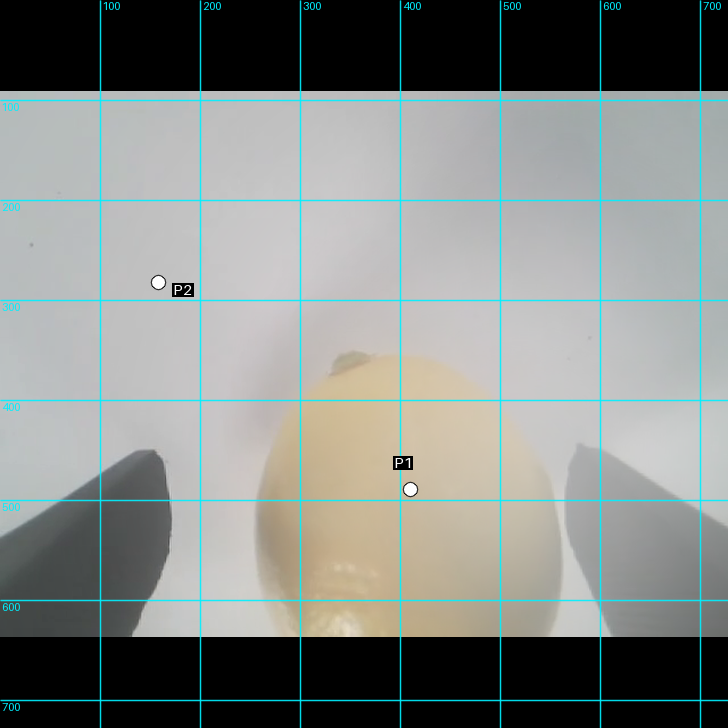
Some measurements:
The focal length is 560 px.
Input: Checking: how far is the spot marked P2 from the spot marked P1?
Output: 91 millimeters
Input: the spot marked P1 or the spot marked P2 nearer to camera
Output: the spot marked P1
